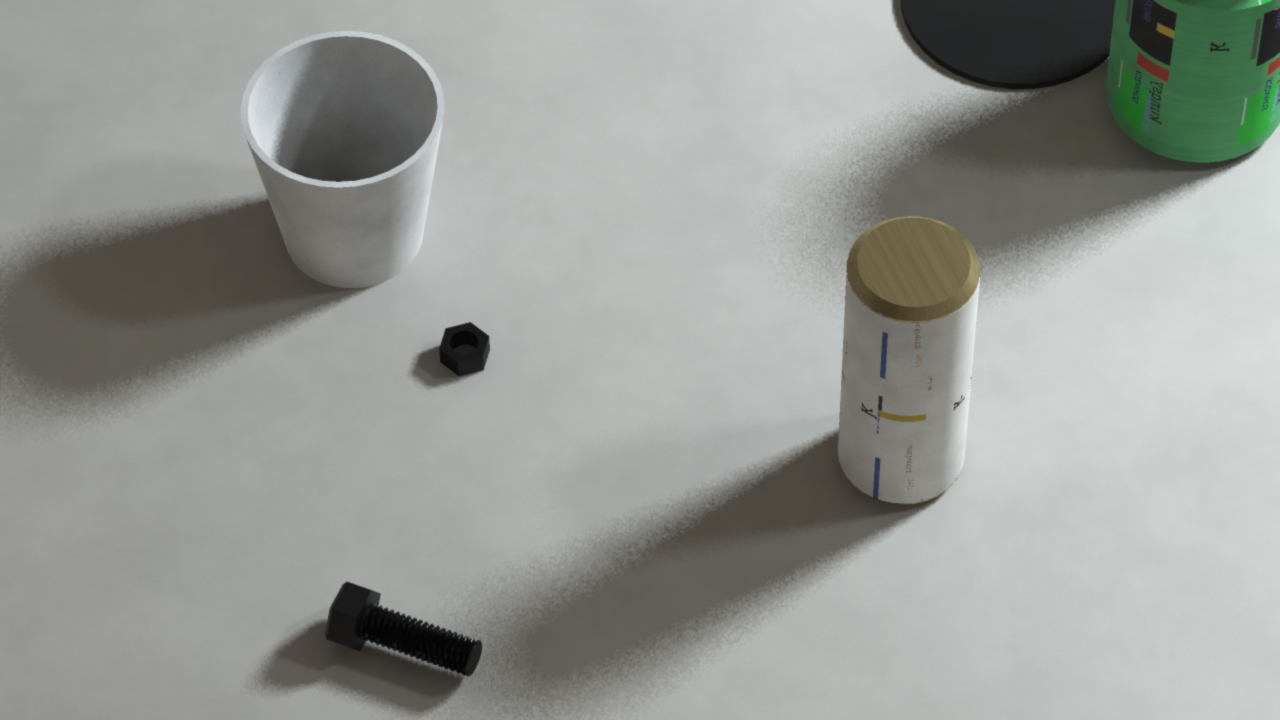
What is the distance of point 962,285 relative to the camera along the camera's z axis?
180.9cm

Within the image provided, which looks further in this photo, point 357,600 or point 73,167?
point 73,167

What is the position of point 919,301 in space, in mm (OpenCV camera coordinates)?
(110, -23, 1804)

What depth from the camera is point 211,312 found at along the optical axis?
1.972 m

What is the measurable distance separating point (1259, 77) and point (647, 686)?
1.261 feet

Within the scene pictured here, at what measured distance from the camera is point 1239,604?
1878 mm

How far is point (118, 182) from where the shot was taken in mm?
2016

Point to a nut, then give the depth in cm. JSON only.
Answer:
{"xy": [464, 338], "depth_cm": 195.7}

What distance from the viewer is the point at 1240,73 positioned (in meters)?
1.965

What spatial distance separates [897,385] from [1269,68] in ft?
0.834

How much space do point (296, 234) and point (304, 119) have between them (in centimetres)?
5.6

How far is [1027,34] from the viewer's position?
6.752 feet

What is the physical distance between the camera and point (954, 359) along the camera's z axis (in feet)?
6.016

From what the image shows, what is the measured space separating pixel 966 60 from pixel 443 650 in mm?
393

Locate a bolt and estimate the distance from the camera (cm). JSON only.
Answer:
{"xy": [397, 631], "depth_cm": 185.2}

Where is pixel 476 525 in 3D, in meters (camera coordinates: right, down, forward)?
(-0.068, 0.069, 1.904)

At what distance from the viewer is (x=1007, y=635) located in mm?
1870

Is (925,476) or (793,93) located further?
(793,93)
